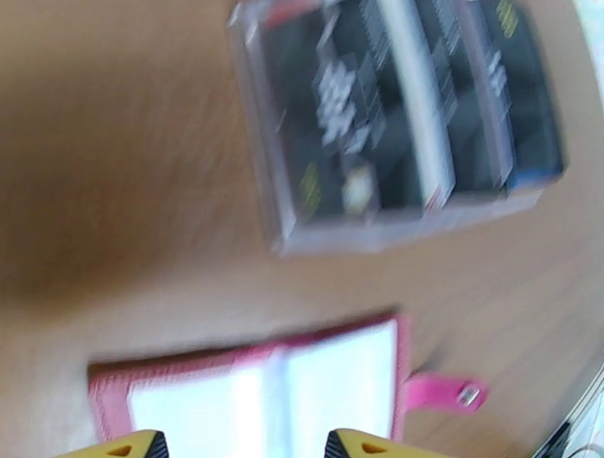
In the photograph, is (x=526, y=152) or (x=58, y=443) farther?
(x=526, y=152)

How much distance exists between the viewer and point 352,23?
132 mm

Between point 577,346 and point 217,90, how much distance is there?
1.466ft

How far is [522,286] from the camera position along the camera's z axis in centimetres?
26.8

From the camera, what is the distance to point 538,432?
0.329 meters

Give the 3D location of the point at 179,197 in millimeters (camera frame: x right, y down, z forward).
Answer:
(-45, -12, 145)

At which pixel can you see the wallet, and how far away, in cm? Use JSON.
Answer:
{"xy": [270, 400], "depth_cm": 16.3}

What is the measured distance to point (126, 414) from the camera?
13.3 centimetres

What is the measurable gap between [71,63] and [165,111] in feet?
0.138

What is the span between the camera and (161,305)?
14.3 centimetres

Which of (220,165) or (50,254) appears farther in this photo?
(220,165)

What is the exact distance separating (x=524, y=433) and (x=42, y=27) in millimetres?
463

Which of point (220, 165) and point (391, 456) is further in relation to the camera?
point (220, 165)

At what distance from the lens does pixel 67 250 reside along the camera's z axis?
12.5cm

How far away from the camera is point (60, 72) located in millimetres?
119

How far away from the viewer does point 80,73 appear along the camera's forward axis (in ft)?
0.404

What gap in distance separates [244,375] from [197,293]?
0.040 meters

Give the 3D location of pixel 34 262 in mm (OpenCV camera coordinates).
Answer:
(-93, 11, 119)
